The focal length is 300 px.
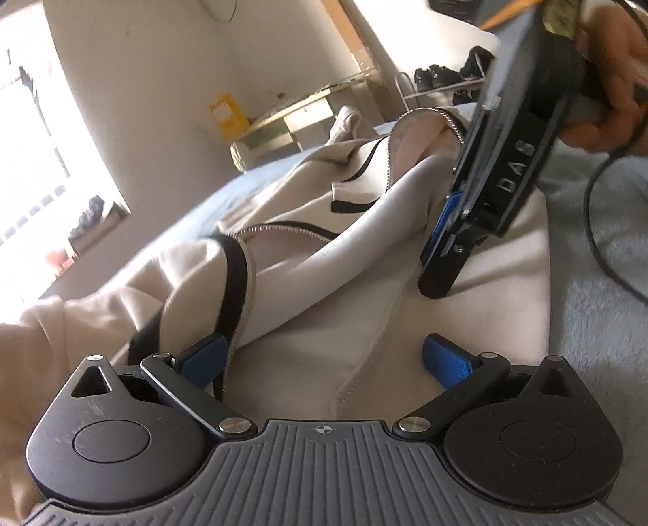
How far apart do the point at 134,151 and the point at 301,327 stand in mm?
1683

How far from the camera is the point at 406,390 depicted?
132mm

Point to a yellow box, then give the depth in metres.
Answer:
(227, 113), 1.576 metres

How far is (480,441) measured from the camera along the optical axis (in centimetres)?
5.3

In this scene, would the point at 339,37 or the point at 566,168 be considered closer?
the point at 566,168

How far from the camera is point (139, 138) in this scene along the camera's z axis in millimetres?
1359

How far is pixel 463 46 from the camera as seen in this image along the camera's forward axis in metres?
1.120

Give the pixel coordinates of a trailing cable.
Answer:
(588, 222)

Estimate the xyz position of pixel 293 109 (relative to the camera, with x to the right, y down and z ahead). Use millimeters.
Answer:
(-159, -792, 1389)

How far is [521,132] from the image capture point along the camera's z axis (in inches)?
2.88

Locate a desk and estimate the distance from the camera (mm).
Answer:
(303, 117), 1408 mm

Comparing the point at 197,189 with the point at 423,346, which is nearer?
the point at 423,346

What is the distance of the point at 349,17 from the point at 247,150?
1.087 m

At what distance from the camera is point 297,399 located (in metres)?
0.152

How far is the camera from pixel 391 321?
17.2 cm

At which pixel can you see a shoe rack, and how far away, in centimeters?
[448,88], 119.5 centimeters

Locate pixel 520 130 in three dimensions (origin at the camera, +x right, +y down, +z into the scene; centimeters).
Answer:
(6.0, -4.2, 7.3)

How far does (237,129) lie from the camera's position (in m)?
1.625

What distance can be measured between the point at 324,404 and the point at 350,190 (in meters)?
0.259

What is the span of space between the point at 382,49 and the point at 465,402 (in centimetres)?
185.3
